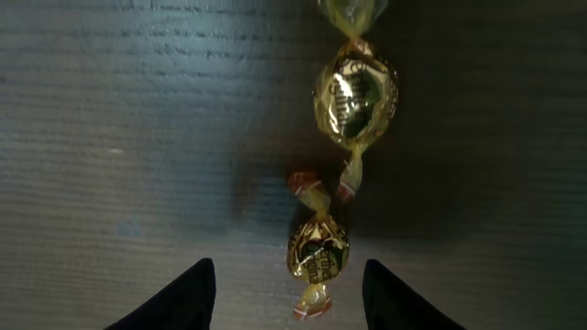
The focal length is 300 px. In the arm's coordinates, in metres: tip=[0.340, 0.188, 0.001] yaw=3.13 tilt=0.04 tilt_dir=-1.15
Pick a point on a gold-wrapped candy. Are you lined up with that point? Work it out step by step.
Gold-wrapped candy: at (318, 241)
Where the gripper would land: (292, 259)
Gap right in the image ≈ 0.008 m
Gap up in the image ≈ 0.007 m
Image right, in the arm's axes = (cos(yaw), sin(yaw)) = (cos(3.13), sin(3.13)) = (-1.000, 0.012)
Image up, in the arm's axes = (-sin(yaw), cos(yaw)) = (-0.012, -1.000)
Move = gap right × image right + gap up × image up = 0.008 × (-1.000, 0.012) + 0.007 × (-0.012, -1.000) = (-0.008, -0.007) m
Target = tip + move = (0.340, 0.188) + (-0.008, -0.007) = (0.332, 0.181) m
Length of the move = √((-0.008)² + (-0.007)²) = 0.011 m
Lined up (within 0.02 m)? 0.011 < 0.02, so yes
